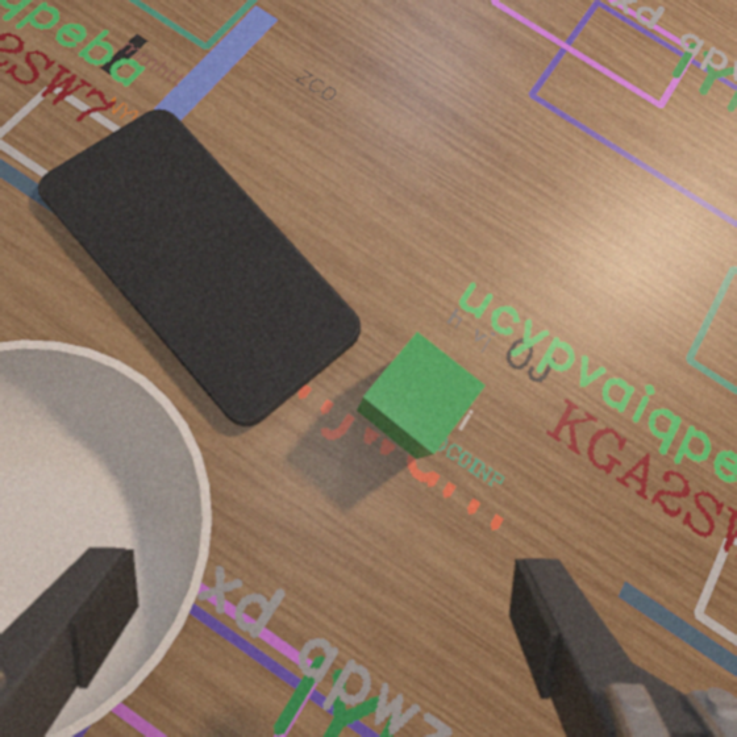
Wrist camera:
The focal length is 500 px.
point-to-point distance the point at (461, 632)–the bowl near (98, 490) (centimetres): 15.7
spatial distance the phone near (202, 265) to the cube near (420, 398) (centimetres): 11.3
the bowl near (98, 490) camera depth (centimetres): 19.7
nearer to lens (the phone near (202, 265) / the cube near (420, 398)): cube
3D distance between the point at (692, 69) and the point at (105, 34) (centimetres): 32.2
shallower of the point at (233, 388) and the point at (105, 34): point at (233, 388)
